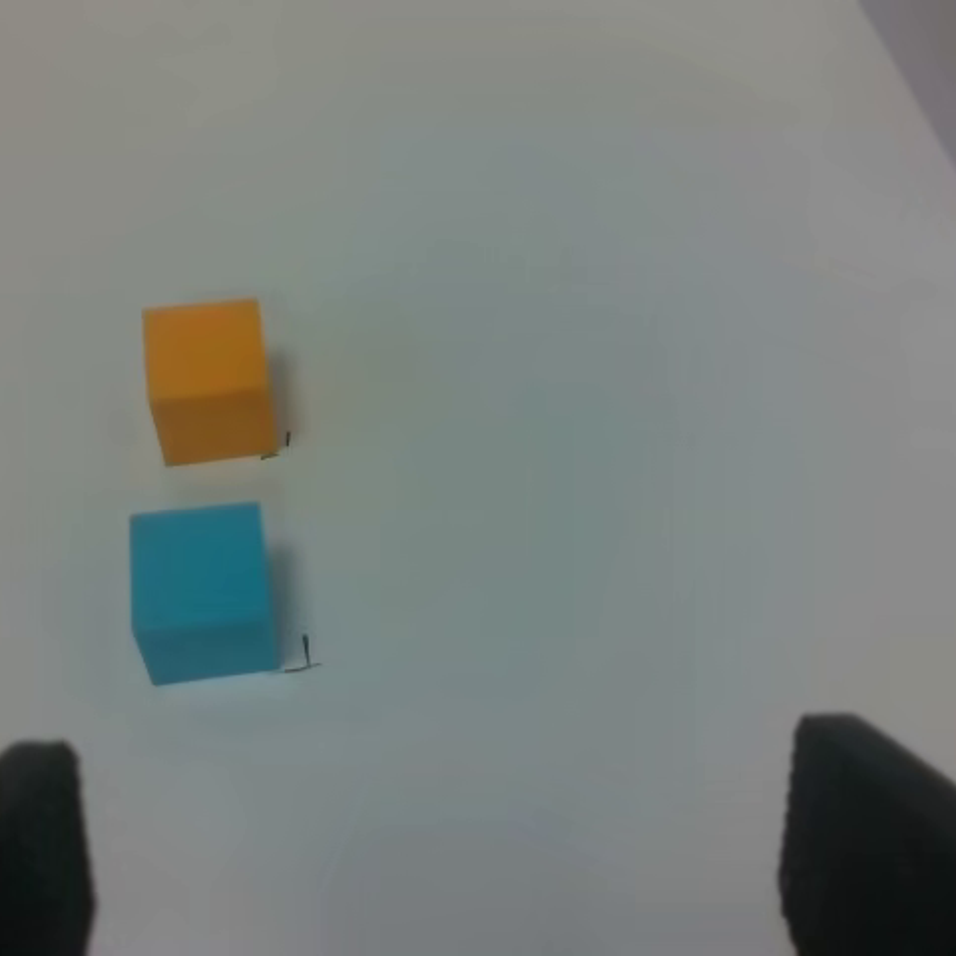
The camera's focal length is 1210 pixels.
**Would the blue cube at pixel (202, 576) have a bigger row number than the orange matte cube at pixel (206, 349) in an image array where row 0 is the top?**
Yes

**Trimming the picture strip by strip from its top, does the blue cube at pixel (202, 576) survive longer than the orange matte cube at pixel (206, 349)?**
Yes

